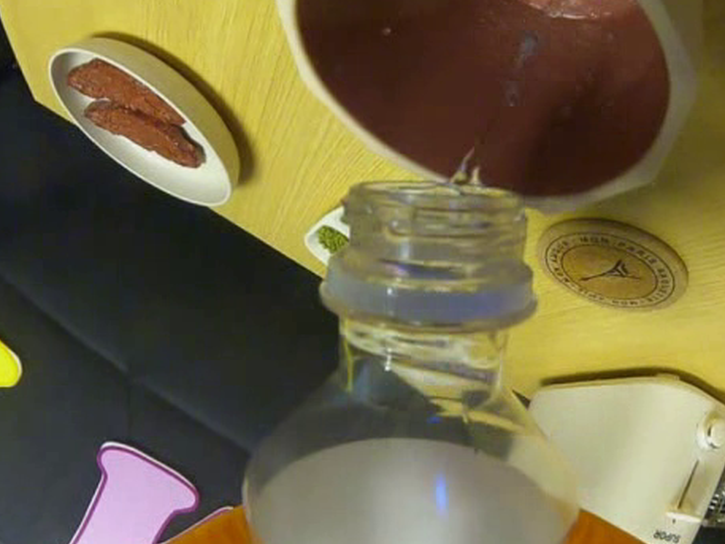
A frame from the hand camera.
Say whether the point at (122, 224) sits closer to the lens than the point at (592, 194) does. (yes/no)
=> no
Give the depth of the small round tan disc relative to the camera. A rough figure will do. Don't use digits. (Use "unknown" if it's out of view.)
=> twenty-nine centimetres
